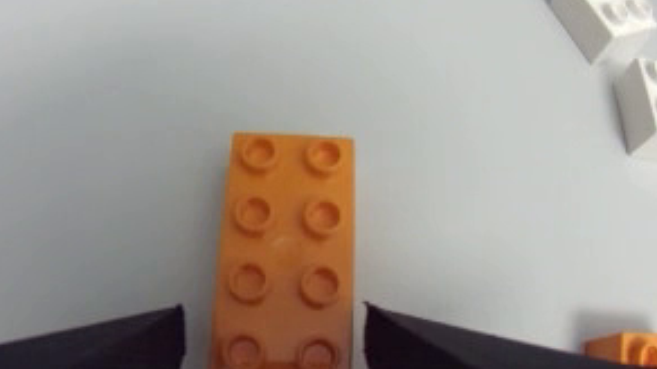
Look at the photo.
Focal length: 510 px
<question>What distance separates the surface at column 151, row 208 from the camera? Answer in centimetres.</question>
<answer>About 13.9 cm from the camera.</answer>
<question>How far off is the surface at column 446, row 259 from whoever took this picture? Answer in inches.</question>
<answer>It's 5.6 in away.</answer>
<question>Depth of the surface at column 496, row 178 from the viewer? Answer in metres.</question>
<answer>Roughly 0.153 m from the viewpoint.</answer>
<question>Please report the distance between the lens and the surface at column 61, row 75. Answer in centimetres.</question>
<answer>Depth: 15.4 cm.</answer>
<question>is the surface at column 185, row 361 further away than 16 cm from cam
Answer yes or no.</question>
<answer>no</answer>
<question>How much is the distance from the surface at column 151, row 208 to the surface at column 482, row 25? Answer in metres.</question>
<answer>Around 0.131 m, point to point.</answer>
